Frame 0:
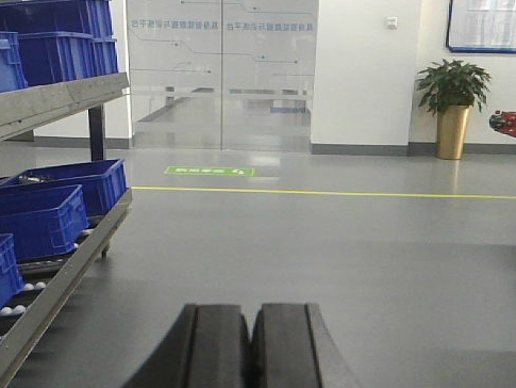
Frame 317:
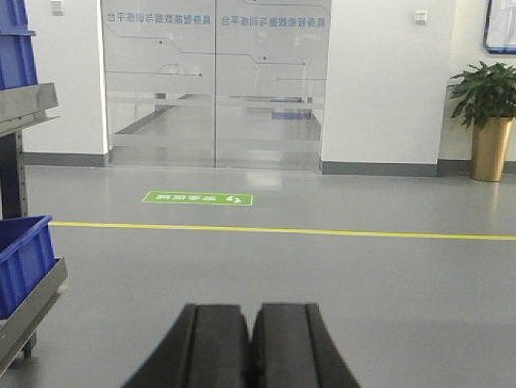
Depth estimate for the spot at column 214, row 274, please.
about 7.7ft
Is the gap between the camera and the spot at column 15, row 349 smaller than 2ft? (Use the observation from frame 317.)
no
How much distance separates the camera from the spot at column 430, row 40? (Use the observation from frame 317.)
about 13.2ft
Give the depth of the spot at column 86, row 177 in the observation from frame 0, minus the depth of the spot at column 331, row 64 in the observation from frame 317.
-6.6ft
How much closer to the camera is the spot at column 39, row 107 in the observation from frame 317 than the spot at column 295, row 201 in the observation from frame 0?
7.1ft
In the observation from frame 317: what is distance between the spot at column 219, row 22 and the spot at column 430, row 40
about 5.3ft
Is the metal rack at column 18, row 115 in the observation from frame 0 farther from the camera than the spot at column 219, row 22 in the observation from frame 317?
no
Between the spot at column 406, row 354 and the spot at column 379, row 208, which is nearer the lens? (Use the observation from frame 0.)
the spot at column 406, row 354
